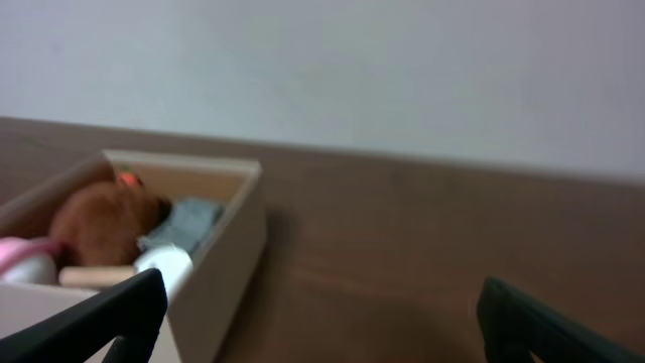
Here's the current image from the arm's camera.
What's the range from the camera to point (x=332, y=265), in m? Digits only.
0.355
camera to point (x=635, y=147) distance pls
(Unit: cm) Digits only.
52.0
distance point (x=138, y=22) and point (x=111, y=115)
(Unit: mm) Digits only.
221
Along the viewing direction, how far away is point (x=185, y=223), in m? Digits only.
0.300
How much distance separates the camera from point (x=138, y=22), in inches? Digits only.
23.3
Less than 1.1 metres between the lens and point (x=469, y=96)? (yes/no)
yes
